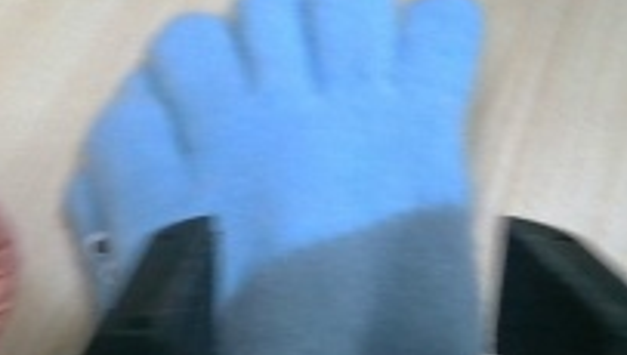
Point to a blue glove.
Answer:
(x=310, y=152)
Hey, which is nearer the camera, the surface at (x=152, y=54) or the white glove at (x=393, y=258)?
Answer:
I don't see the white glove anywhere in the frame.
